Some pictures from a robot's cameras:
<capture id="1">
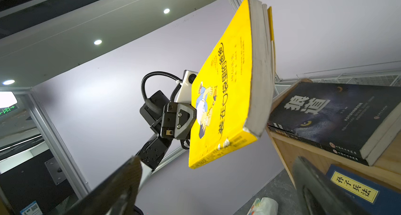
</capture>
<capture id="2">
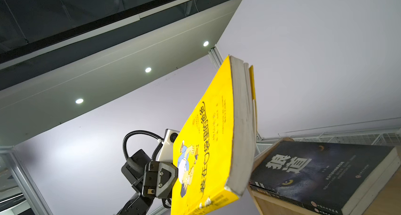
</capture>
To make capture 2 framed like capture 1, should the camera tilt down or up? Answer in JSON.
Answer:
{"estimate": "down"}
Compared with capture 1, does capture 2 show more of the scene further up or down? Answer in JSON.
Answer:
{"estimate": "up"}
